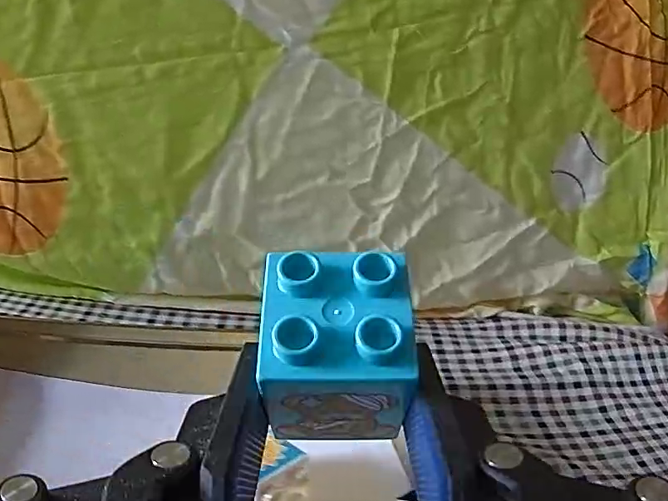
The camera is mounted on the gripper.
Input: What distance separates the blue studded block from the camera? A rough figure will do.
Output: Estimated at 4 inches.
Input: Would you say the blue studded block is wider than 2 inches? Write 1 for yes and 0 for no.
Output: 0
